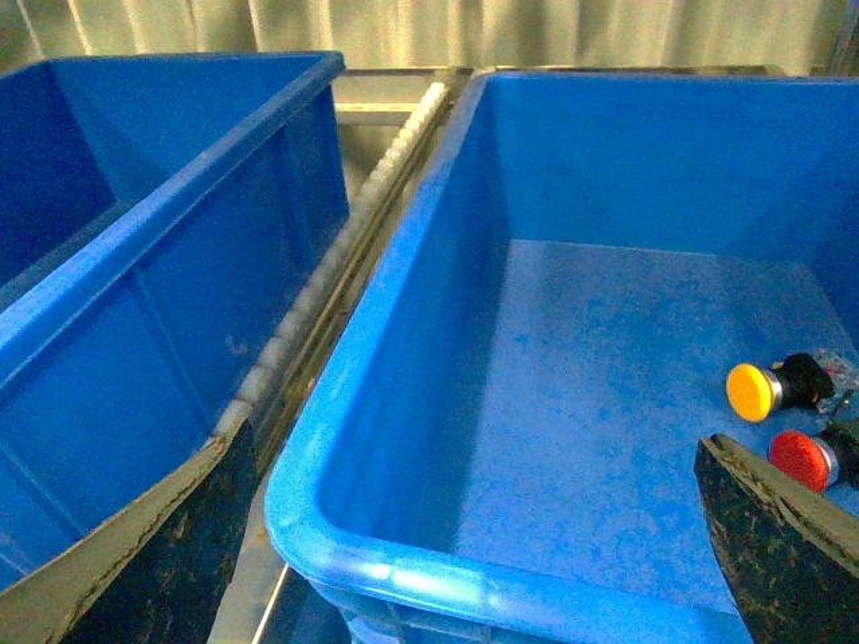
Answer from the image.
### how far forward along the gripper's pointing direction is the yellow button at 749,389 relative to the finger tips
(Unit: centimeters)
22

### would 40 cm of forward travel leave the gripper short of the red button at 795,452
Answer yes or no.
No.

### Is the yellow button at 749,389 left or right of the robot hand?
right

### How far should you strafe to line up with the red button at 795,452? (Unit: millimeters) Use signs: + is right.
214

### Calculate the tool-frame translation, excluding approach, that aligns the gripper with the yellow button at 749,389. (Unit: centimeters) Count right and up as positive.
[21, -15]

